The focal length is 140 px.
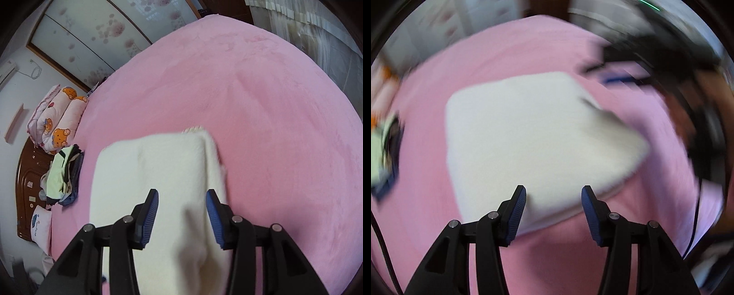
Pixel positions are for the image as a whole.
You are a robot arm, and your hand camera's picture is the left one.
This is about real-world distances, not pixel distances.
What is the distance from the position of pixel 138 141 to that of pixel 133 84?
46.6 cm

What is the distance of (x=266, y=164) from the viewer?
181 mm

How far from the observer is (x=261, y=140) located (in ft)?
0.646

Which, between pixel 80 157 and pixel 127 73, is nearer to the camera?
pixel 80 157

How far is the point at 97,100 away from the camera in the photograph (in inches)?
35.79

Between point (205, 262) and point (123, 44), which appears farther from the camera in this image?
point (123, 44)

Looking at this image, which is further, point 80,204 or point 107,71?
point 107,71

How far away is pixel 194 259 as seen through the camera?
14.1 centimetres

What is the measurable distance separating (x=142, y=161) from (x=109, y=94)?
758 millimetres

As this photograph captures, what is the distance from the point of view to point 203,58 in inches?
14.65

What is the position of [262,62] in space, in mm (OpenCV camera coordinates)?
(200, -232, 244)

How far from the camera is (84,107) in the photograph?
45.23 inches

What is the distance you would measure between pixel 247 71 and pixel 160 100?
254 millimetres

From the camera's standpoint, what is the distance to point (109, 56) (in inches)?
56.99

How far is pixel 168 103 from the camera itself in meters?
0.355

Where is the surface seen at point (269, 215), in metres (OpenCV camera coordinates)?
(0.122, 0.082, 0.153)

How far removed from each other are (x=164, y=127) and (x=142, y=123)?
92 mm

